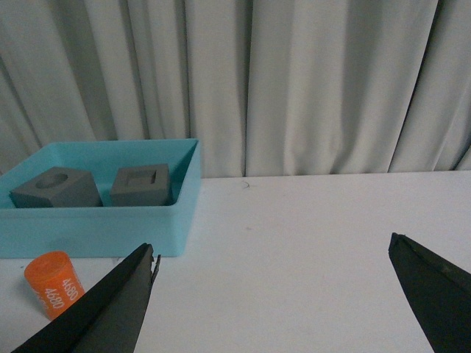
From the hand's current position, the orange cylinder is to the left.
In the gripper's frame, the orange cylinder sits relative to its pointing line, up or down, at nineteen centimetres down.
In the pointing direction, the distance still to close between the jaws and the orange cylinder is sixteen centimetres.
